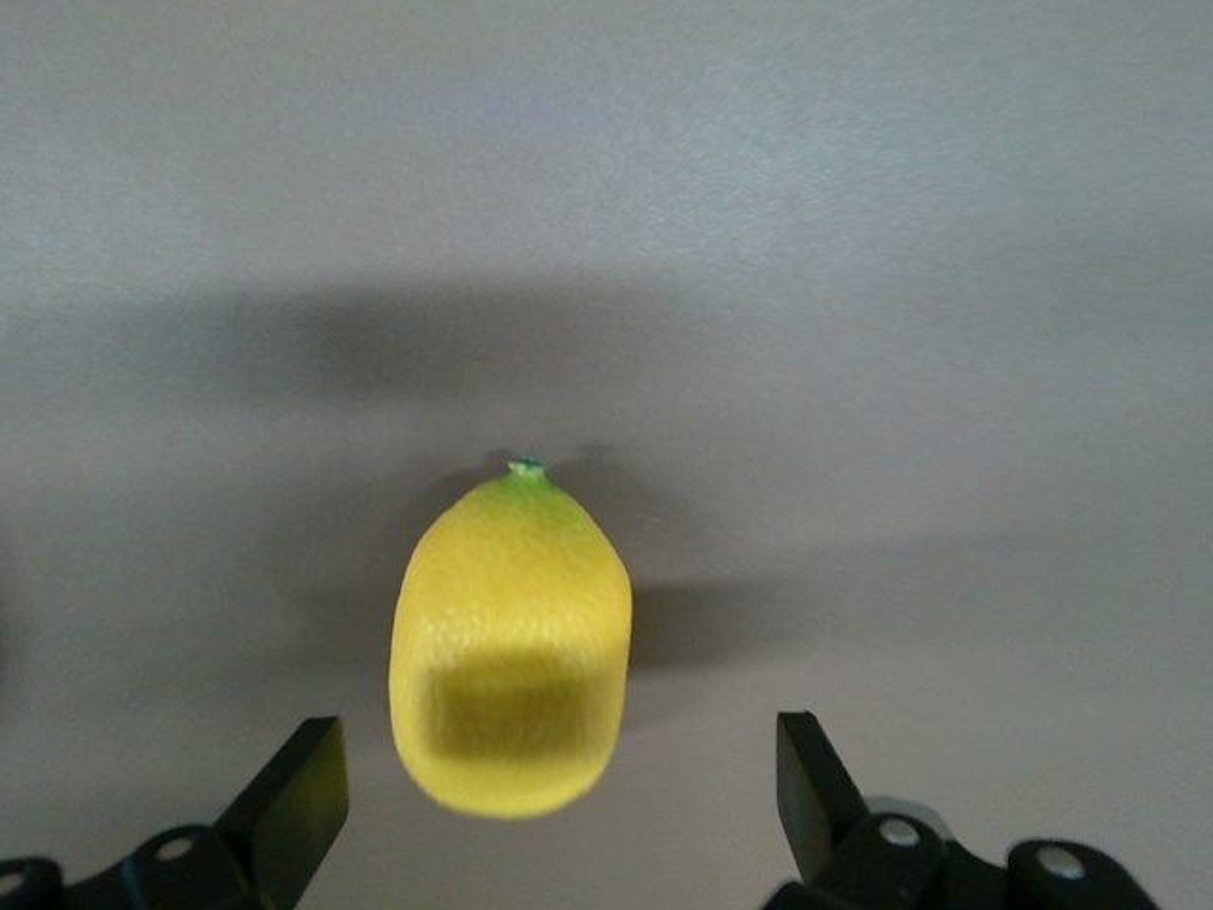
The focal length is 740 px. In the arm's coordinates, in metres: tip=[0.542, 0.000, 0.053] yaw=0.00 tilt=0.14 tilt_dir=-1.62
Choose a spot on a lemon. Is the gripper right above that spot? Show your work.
Lemon: at (508, 647)
Where the gripper would land: (562, 725)
Error right in the image ~ -0.010 m
Error up in the image ~ 0.021 m
Image right, in the arm's axes = (cos(yaw), sin(yaw)) = (cos(0.00), sin(0.00)) = (1.000, 0.000)
Image up, in the arm's axes = (-sin(yaw), cos(yaw)) = (0.000, 1.000)
Move = error right * image right + error up * image up = -0.010 * (1.000, 0.000) + 0.021 * (0.000, 1.000) = (-0.010, 0.021) m
Target = tip + move = (0.542, 0.000) + (-0.010, 0.021) = (0.532, 0.021) m
Length of the move = sqrt((-0.010)**2 + 0.021**2) = 0.023 m
Lined up (within 0.02 m)? 0.023 >= 0.02, so no
